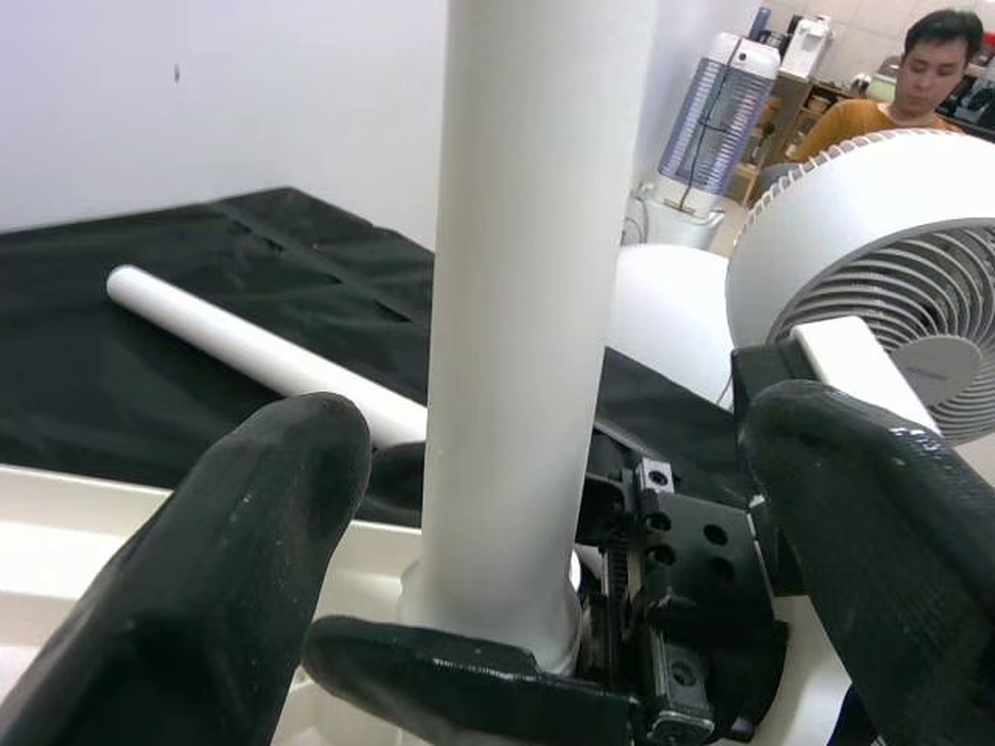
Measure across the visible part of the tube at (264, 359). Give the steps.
True size ≈ 3.1 cm
Endpoints: (255, 379), (276, 336)
Apparent size = sqrt((276 - 255)^2 + (379 - 336)^2) = 48 px
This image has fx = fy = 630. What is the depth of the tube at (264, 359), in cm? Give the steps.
Distance from the camera = focal length * true size / apparent size = 630 * 3.1 / 48 = 40.7 cm
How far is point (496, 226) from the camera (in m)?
0.108
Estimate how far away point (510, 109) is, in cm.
10.1
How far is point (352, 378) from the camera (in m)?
0.391
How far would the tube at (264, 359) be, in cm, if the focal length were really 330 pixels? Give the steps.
Distance from the camera = focal length * true size / apparent size = 330 * 3.1 / 48 = 21.3 cm
